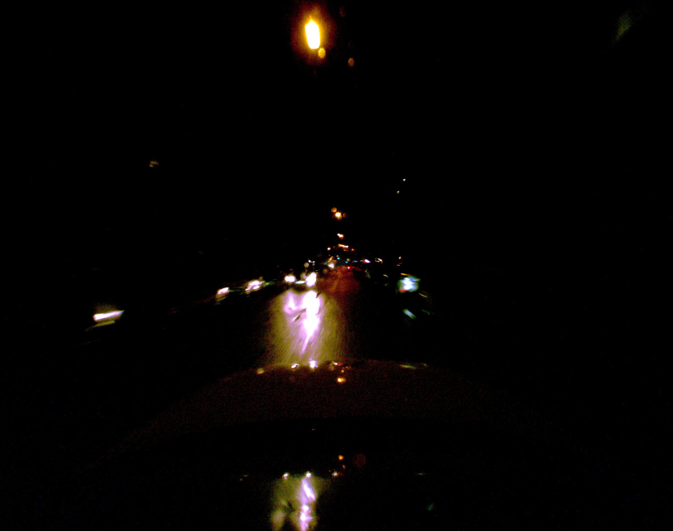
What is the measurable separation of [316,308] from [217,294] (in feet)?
14.4

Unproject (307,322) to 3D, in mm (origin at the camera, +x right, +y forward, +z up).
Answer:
(-901, 6726, -1541)

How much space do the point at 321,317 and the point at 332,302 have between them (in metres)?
3.04

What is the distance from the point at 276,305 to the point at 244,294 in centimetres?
444

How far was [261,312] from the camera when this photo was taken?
803 centimetres

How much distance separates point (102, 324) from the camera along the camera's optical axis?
16.8 feet

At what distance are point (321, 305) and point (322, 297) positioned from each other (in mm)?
2497

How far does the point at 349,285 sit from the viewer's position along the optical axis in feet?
63.7

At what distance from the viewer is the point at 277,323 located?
6.68 meters

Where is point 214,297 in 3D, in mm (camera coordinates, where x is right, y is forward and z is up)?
(-5056, 10066, -1319)

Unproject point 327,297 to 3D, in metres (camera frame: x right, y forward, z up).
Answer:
(-0.68, 11.92, -1.57)

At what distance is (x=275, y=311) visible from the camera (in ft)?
27.2

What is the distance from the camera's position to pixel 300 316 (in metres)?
7.50

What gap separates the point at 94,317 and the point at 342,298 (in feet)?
26.9

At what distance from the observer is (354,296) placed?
1236 centimetres

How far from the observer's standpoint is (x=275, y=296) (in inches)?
484

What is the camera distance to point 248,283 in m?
13.4
